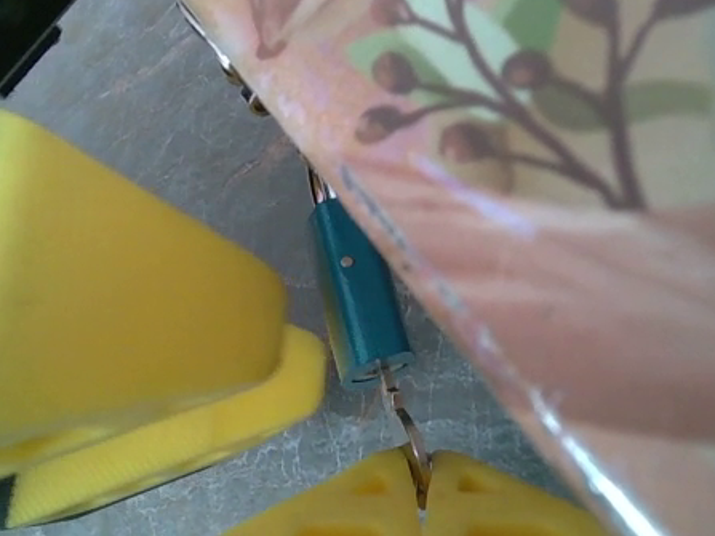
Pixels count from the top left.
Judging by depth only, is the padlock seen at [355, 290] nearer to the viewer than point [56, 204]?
No.

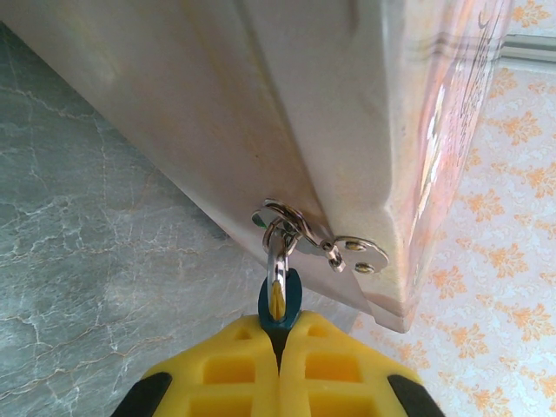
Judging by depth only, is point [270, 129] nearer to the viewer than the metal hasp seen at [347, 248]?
Yes.

